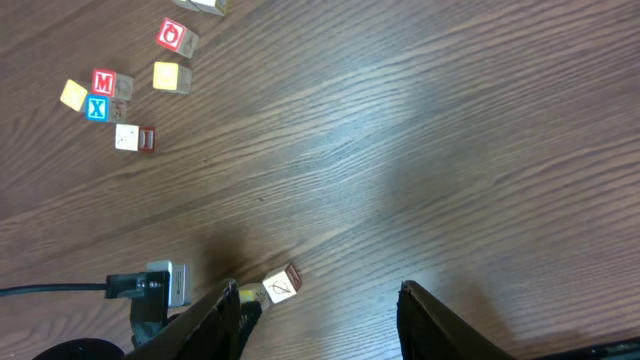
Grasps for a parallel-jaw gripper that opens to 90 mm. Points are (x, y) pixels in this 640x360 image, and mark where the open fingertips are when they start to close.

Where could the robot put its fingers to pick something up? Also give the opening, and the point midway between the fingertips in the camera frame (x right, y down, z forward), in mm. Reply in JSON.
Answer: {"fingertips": [[160, 21], [213, 40]], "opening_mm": 75, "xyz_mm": [-157, -177, 386]}

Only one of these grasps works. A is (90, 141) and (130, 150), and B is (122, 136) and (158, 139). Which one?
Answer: B

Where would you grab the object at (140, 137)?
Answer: [[139, 121], [143, 155]]

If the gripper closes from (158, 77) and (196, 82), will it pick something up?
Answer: Yes

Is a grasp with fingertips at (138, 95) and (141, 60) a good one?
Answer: No

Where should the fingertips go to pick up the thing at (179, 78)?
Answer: [[164, 58], [196, 95]]

